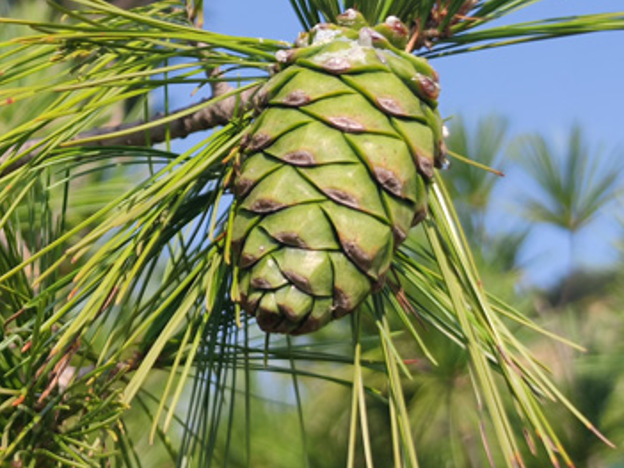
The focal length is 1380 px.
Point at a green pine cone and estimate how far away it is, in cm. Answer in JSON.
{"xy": [333, 175], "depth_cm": 45.0}
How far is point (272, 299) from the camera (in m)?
0.444
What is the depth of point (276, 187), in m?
0.451
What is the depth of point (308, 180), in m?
0.451
